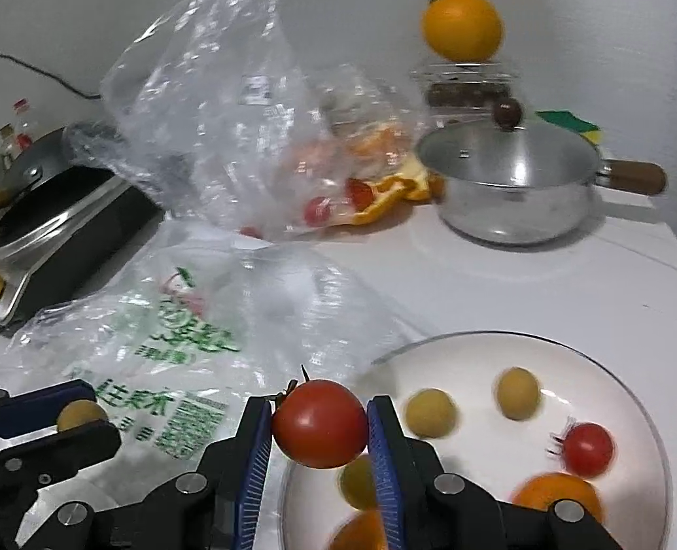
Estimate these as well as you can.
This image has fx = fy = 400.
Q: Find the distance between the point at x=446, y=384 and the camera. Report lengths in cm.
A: 21 centimeters
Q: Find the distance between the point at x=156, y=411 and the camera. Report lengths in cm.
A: 25 centimeters
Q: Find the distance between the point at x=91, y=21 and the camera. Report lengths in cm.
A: 55 centimeters
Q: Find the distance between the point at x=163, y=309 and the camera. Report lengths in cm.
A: 33 centimeters
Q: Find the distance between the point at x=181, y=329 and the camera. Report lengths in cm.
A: 32 centimeters
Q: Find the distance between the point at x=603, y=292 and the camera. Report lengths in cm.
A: 25 centimeters
